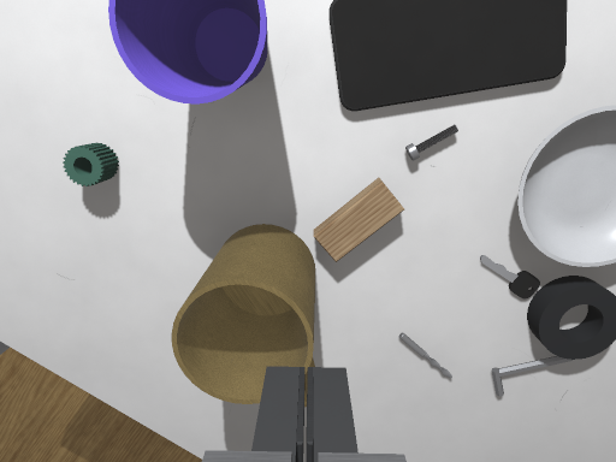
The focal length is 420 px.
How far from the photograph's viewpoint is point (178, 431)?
1.240 ft

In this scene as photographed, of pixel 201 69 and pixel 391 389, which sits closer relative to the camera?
pixel 201 69

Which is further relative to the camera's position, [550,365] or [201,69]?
[550,365]

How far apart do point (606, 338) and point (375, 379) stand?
0.178 meters

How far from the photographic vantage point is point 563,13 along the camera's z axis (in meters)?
0.263

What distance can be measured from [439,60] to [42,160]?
11.37 inches

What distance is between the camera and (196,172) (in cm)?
30.8

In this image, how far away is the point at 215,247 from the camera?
1.064 feet

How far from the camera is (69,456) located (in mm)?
1477

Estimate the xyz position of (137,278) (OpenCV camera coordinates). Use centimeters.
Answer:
(-13.6, 3.8, 33.4)

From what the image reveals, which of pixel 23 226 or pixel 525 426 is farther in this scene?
pixel 525 426

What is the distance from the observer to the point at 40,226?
32.4cm

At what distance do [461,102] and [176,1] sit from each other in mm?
191

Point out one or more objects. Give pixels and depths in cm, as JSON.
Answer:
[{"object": "bolt", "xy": [430, 142], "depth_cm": 28.9}, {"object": "cup", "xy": [190, 45], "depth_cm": 27.1}, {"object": "mug", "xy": [247, 315], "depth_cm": 33.0}, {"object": "key", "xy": [516, 280], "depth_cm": 32.2}, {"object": "phone", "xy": [442, 47], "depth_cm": 27.0}, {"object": "gear", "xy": [82, 166], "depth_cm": 29.5}]

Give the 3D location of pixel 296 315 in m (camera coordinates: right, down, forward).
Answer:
(-0.009, 0.064, 0.315)

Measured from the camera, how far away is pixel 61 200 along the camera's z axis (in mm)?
317

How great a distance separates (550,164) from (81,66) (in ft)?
1.089

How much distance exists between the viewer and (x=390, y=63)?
274 mm
